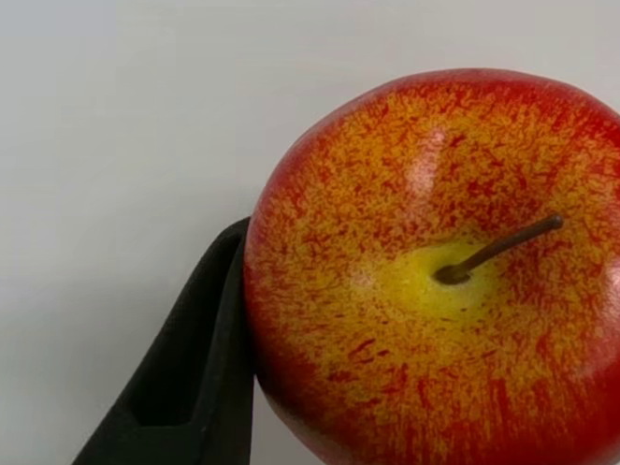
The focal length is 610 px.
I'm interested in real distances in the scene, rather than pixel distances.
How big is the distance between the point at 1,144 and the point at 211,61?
9.5 cm

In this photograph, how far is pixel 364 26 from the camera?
233 mm

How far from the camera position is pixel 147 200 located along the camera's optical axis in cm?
24.4

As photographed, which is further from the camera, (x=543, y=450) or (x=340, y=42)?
(x=340, y=42)

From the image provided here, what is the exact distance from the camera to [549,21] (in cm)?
20.8

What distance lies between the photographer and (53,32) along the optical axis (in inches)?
11.13

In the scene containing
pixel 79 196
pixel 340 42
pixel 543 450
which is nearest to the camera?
pixel 543 450

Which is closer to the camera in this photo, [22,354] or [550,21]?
[550,21]

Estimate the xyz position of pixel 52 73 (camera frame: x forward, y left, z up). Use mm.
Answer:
(276, 104, 65)

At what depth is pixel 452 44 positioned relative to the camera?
21.8 cm

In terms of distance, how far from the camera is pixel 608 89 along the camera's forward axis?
0.194 metres

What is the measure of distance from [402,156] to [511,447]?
44 mm

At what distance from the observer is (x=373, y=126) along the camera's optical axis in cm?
9.4

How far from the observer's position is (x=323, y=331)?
87 mm

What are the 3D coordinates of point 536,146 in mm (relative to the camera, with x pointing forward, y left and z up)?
(86, -34, 13)

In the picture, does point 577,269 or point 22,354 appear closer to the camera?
point 577,269

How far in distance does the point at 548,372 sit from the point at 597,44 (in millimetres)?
165

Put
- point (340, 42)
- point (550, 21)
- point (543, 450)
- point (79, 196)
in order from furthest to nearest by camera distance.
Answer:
point (79, 196)
point (340, 42)
point (550, 21)
point (543, 450)

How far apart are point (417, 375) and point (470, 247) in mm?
20

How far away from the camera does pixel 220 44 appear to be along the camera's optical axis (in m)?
0.252

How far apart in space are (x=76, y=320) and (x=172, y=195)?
0.058m

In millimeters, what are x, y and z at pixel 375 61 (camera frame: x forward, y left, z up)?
(227, -25, 64)
